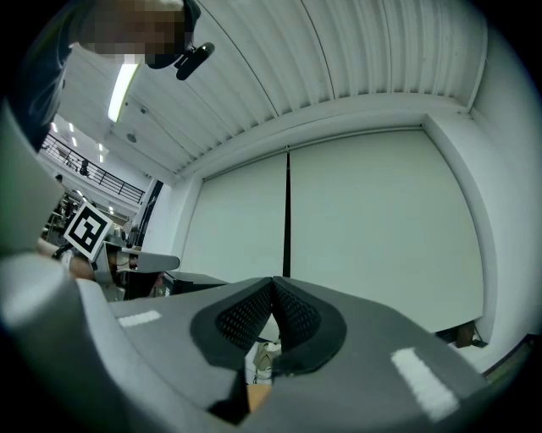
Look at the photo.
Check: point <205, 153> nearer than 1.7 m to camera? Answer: No.
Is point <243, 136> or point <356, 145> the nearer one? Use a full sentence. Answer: In this photo, of point <243, 136> and point <356, 145>, the one closer to the camera is point <356, 145>.
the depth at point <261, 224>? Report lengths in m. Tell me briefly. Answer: Measured from the camera, point <261, 224> is 1.32 m away.
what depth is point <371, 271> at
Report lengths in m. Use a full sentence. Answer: The estimated depth of point <371, 271> from the camera is 0.75 m.
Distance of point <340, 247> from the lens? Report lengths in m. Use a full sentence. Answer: Seen from the camera, point <340, 247> lies at a depth of 0.93 m.
